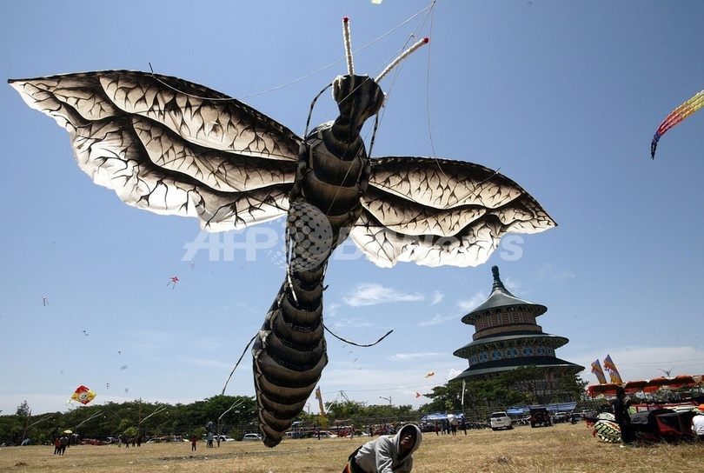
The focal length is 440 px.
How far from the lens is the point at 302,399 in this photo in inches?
253

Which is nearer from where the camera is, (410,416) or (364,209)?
(364,209)

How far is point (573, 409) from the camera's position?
4884cm

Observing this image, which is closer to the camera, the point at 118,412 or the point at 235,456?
the point at 235,456

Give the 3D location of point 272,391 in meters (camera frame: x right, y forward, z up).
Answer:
(-1.13, 6.21, -2.21)

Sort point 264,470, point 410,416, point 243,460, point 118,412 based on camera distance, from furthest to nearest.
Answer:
point 118,412, point 410,416, point 243,460, point 264,470

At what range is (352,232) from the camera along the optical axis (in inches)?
346

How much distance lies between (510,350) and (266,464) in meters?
64.9

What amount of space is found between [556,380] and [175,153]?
7198 centimetres

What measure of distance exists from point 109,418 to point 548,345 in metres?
76.3

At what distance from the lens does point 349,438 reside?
3753 cm

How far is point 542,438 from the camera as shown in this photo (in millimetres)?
19094

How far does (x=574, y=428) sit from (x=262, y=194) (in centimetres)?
2757

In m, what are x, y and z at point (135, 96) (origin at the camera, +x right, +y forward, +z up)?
(-3.05, 6.15, 1.96)

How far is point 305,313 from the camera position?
20.4 feet

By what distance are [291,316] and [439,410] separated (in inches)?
2763

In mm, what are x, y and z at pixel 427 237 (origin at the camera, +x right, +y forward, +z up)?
(1545, 8984, -27)

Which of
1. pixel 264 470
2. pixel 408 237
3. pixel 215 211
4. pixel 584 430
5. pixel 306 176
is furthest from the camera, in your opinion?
pixel 584 430

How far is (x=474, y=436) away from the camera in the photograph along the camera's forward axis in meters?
27.7

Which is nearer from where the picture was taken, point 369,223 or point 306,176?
point 306,176

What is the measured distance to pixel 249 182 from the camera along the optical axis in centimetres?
730

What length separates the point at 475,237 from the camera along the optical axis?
30.2 ft

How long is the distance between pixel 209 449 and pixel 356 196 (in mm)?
25745
